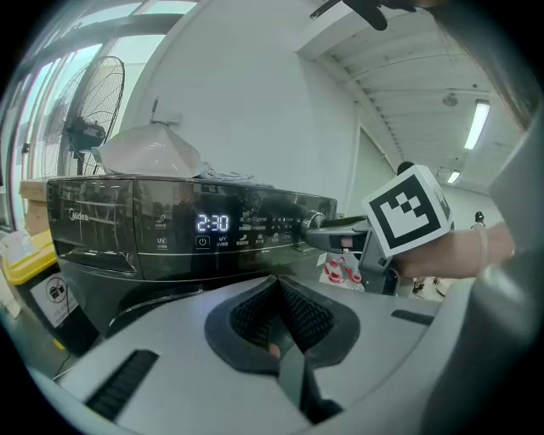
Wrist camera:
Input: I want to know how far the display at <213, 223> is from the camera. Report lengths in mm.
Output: ~151 millimeters
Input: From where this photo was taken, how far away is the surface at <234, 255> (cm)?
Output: ~17 centimeters
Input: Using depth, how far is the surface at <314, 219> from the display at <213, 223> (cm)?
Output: ~17 centimeters
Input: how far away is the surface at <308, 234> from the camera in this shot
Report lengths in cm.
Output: ~22 centimeters
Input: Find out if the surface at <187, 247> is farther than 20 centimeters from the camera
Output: nope
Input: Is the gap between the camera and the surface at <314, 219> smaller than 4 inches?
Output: nope
